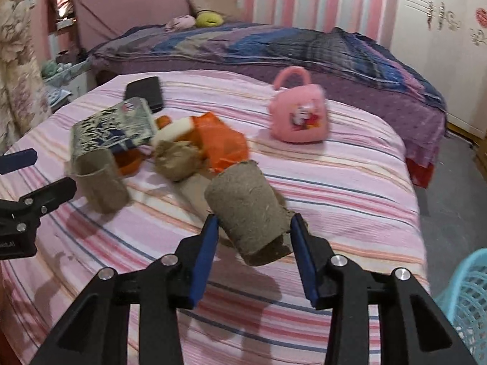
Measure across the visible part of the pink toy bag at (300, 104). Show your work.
Actual span ≈ 7.1 cm
Edge pixels: (269, 107), (325, 102)
Span in the image = sqrt((325 - 269)^2 + (107 - 102)^2) = 56 px
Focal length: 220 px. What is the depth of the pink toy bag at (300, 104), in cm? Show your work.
Depth = focal length * actual span / span in the image = 220 * 7.1 / 56 = 27.9 cm
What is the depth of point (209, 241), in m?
0.10
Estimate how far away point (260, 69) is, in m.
0.83
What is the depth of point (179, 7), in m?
1.89
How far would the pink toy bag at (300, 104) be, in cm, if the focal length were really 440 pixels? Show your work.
Depth = focal length * actual span / span in the image = 440 * 7.1 / 56 = 55.8 cm
